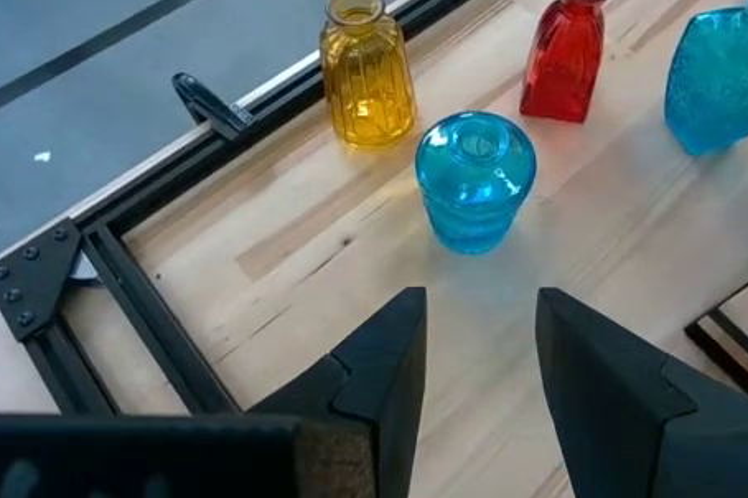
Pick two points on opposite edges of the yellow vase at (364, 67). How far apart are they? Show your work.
Actual span ≈ 5.5 cm
Opposite edges: (323, 74), (406, 60)
Span in pixels = √((406 - 323)² + (74 - 60)²) = 84 px
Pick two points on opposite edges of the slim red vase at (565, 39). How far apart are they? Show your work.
Actual span ≈ 4.6 cm
Opposite edges: (537, 33), (602, 49)
Span in pixels = √((602 - 537)² + (49 - 33)²) = 67 px
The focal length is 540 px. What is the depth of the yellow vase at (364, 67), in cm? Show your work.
Depth = focal length × actual span / span in pixels = 540 × 5.5 / 84 = 35.4 cm
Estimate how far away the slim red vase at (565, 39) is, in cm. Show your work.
Depth = focal length × actual span / span in pixels = 540 × 4.6 / 67 = 37.1 cm
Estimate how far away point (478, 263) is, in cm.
36.2
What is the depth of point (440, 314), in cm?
34.6
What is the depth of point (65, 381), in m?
0.31
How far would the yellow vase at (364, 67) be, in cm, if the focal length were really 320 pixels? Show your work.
Depth = focal length × actual span / span in pixels = 320 × 5.5 / 84 = 21.0 cm
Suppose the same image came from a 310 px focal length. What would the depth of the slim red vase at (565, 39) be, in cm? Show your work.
Depth = focal length × actual span / span in pixels = 310 × 4.6 / 67 = 21.3 cm
